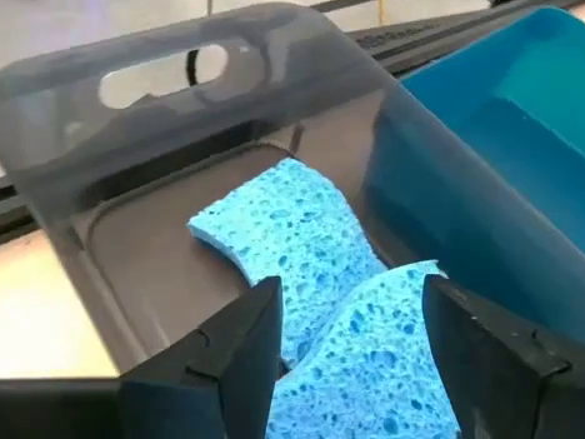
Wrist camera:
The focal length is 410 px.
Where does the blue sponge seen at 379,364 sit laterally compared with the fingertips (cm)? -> 1.3 cm to the right
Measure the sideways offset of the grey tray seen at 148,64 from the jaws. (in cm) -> 7.8 cm to the left
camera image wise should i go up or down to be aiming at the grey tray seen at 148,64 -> Up
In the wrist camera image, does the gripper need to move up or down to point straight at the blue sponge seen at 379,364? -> Down
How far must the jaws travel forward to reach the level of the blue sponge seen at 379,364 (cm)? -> 2.0 cm
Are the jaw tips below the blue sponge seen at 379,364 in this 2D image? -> No
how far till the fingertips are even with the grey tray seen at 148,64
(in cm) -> 7.8 cm
